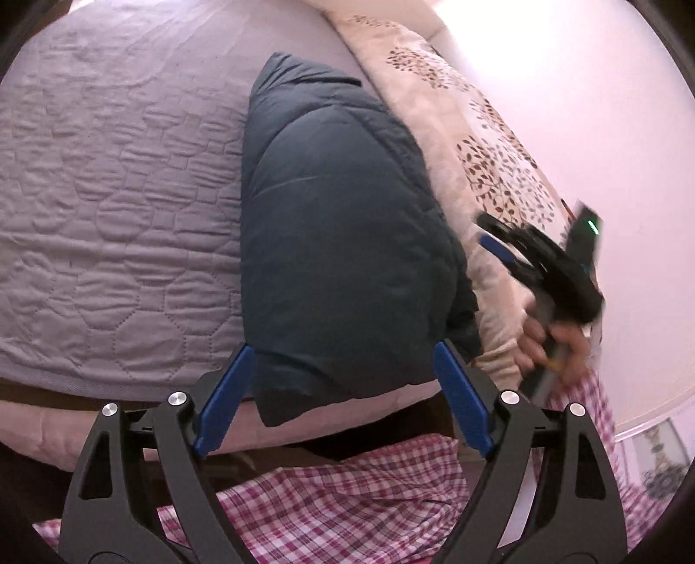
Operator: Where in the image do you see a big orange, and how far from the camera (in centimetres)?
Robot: I'd need a view that shows the big orange, and this one doesn't.
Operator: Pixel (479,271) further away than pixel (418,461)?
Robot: Yep.
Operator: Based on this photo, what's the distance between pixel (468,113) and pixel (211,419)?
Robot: 103.1 cm.
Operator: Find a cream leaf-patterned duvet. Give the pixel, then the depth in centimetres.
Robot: (491,165), 63.7 cm
